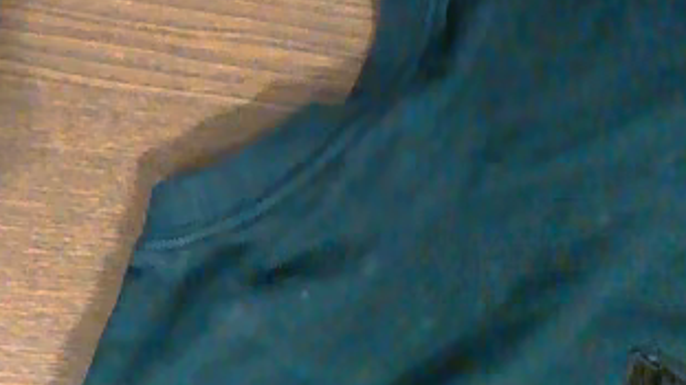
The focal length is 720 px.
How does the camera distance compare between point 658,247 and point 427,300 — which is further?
point 658,247

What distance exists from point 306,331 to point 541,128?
0.119 meters

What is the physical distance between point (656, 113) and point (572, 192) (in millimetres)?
49

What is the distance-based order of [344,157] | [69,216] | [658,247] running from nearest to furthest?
[69,216]
[344,157]
[658,247]

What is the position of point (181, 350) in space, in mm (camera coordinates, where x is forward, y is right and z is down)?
(244, -55, 54)

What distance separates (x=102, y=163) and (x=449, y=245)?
130mm

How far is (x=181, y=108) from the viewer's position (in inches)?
10.19

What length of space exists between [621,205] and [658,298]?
0.037 meters

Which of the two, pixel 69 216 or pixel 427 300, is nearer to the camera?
pixel 69 216

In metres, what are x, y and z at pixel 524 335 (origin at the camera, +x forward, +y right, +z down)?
(0.272, 0.065, 0.051)

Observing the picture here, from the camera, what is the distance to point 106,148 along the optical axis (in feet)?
0.825

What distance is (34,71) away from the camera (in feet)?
0.817

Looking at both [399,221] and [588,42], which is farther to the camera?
[588,42]

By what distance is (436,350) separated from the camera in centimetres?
26.4

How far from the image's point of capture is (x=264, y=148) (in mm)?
259

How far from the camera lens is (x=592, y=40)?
0.291 meters

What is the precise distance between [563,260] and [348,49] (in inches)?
4.48

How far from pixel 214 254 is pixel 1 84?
0.099 meters

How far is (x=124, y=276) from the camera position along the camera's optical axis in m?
0.243

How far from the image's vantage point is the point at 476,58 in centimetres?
28.0

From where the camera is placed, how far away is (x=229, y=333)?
249 mm

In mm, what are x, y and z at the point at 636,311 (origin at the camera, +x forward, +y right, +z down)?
(282, 109, 44)

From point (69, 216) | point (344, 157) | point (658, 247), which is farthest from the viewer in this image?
point (658, 247)
